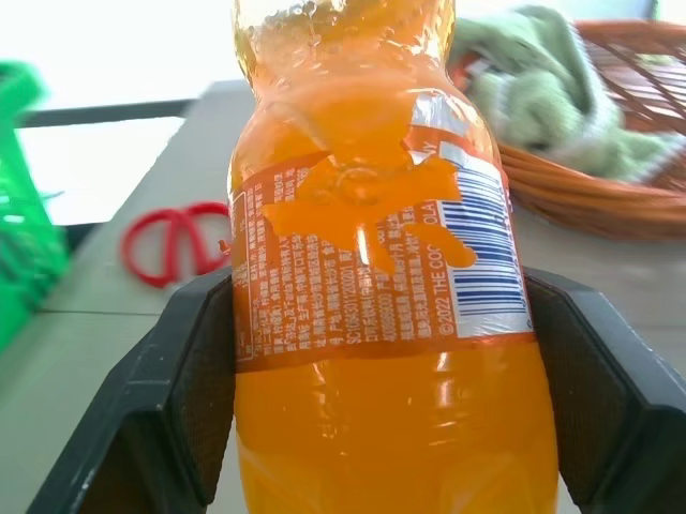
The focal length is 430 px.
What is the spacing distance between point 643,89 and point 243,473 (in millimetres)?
391

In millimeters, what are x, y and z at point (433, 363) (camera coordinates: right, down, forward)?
(14, 16, 65)

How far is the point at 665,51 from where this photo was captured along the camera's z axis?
318 mm

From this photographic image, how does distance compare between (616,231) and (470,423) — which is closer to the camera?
(470,423)

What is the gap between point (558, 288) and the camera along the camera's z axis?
0.252 feet

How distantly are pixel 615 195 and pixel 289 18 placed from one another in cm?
17.7

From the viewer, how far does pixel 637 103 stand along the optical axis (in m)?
0.32

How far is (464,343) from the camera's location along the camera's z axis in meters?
0.07

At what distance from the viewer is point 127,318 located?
25.3cm

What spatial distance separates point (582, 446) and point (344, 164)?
6.1 centimetres

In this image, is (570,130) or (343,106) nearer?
(343,106)

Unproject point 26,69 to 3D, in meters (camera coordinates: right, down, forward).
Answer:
(-0.191, -0.114, 0.251)

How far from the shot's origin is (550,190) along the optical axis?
220 millimetres

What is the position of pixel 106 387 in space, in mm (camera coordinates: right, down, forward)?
(-35, 19, 61)

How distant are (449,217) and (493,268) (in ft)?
0.04

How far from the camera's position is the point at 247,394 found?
0.07m

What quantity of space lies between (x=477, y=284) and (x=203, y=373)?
0.05 metres

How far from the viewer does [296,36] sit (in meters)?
0.10

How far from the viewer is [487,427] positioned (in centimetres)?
6.5

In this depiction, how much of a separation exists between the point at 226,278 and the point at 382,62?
5.6 centimetres

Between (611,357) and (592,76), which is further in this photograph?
(592,76)
